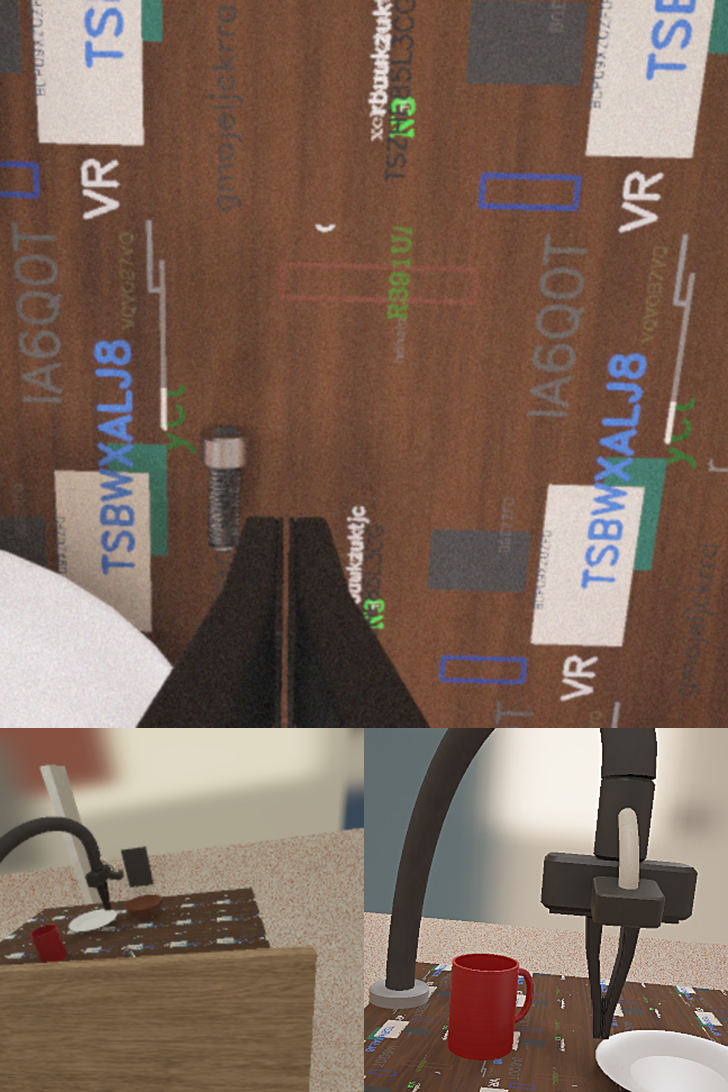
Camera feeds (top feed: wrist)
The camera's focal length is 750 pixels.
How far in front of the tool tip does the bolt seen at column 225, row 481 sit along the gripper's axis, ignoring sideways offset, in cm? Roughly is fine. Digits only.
10
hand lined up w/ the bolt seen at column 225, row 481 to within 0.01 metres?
no
